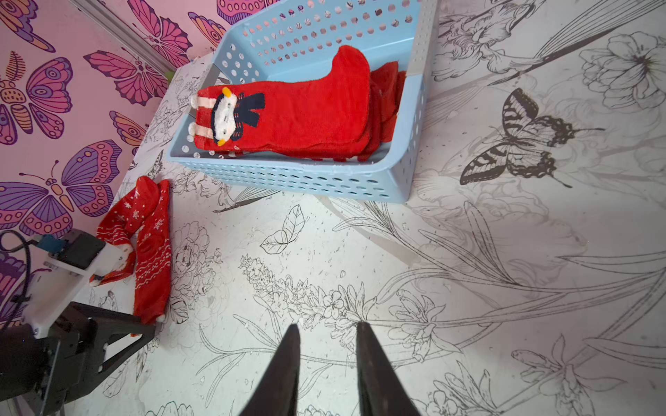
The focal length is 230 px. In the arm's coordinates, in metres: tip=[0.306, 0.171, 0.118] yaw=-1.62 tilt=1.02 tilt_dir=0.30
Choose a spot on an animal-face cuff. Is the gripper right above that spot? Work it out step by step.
Animal-face cuff: at (225, 118)
Spot straight below the gripper: (395, 334)
Offset right in the picture ~ -0.173 m
Offset up in the picture ~ 0.228 m
Picture right, in the arm's axes = (cos(yaw), sin(yaw)) = (cos(-1.62), sin(-1.62)) = (-0.049, -0.999)
Picture up, in the arm's axes = (-sin(yaw), cos(yaw)) = (0.999, -0.049)
Move = offset right * picture right + offset up * picture up = -0.173 * (-0.049, -0.999) + 0.228 * (0.999, -0.049) = (0.236, 0.162) m
Target = tip + move = (0.306, 0.171) + (0.236, 0.162) = (0.542, 0.333) m
Distance to move = sqrt(0.236**2 + 0.162**2) = 0.286 m
Lined up (within 0.02 m)? 0.286 >= 0.02, so no
